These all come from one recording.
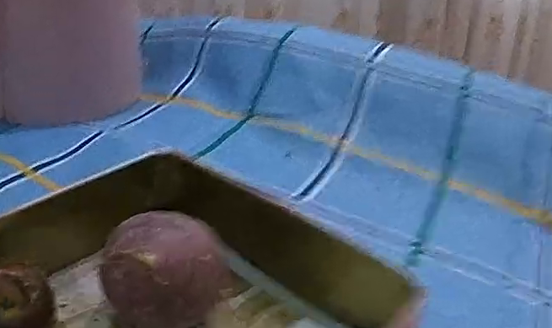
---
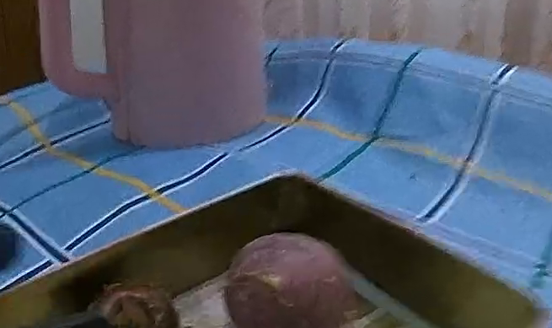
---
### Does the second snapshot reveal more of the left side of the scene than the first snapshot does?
yes

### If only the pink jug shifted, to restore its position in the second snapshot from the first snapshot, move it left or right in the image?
right

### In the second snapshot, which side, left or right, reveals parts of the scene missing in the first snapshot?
left

